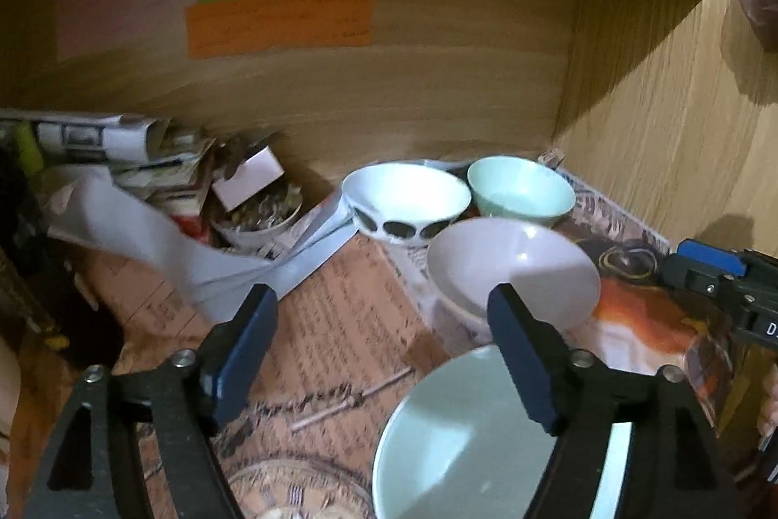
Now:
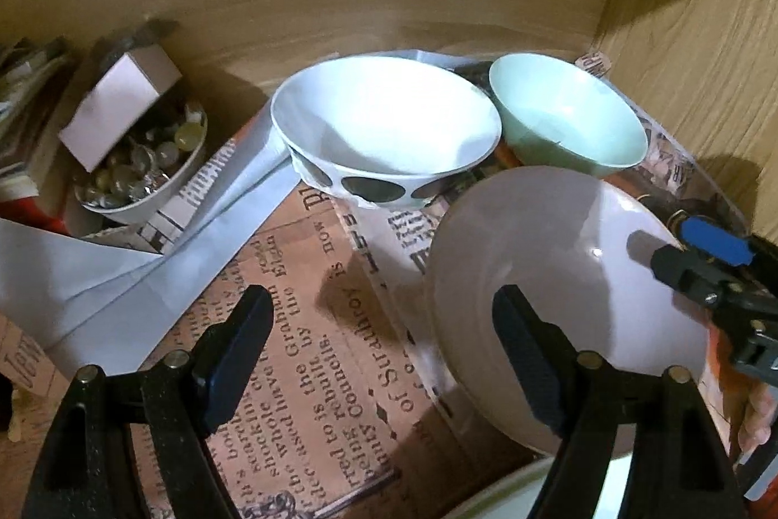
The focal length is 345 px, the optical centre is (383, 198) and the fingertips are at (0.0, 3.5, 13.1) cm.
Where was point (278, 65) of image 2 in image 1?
[341, 166]
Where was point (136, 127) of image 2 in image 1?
[262, 191]
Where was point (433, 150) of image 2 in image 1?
[431, 211]
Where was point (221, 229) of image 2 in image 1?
[311, 253]
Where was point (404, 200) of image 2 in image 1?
[415, 239]
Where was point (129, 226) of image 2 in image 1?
[250, 246]
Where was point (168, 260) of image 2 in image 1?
[277, 267]
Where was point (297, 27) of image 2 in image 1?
[355, 142]
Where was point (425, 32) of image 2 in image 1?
[431, 147]
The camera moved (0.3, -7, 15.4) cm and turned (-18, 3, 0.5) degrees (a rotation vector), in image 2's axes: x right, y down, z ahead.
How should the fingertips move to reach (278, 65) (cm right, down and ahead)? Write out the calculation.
In image 1: (341, 166)
Lens distortion: too large to triangulate
Depth by eye ≈ 23.8 cm
Right of the camera ≈ -7.9 cm
Down from the camera ≈ -10.0 cm
From the fingertips = (right, down, depth) - fingertips = (-7.9, -10.0, 23.8) - (0.0, 3.5, 13.1) = (-7.9, -13.5, 10.7) cm
If I closed now, would that point be between the fingertips? no
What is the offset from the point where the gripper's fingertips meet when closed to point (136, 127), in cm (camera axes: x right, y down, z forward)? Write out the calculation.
In image 1: (262, 191)
Lens distortion: too large to triangulate
Depth by eye ≈ 16.5 cm
Right of the camera ≈ -14.8 cm
Down from the camera ≈ -4.3 cm
From the fingertips = (right, down, depth) - fingertips = (-14.8, -4.3, 16.5) - (0.0, 3.5, 13.1) = (-14.8, -7.8, 3.4) cm
If I closed now, would that point be between the fingertips? no
